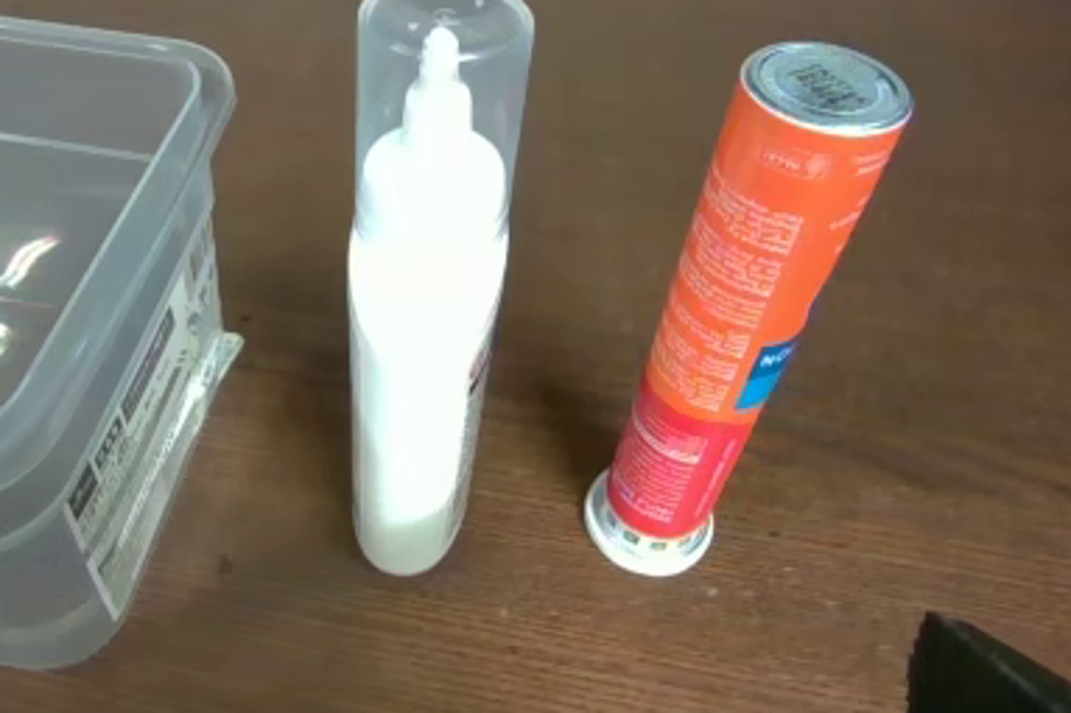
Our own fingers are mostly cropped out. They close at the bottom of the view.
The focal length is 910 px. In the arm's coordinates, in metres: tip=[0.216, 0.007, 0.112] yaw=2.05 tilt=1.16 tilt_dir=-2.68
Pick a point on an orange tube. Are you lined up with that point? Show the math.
Orange tube: pixel (736, 303)
Going straight down, the gripper lands: below the image
Offset right in the image ≈ 0.064 m
Offset up in the image ≈ 0.086 m
Image right, in the arm's axes = (cos(yaw), sin(yaw)) = (cos(2.05), sin(2.05)) = (-0.461, 0.887)
Image up, in the arm's axes = (-sin(yaw), cos(yaw)) = (-0.887, -0.461)
Move = offset right × image right + offset up × image up = 0.064 × (-0.461, 0.887) + 0.086 × (-0.887, -0.461) = (-0.106, 0.017) m
New position = tip + move = (0.216, 0.007) + (-0.106, 0.017) = (0.110, 0.024) m
Distance to move = √((-0.106)² + 0.017²) = 0.107 m
Lined up (within 0.02 m)? 0.107 ≥ 0.02, so no
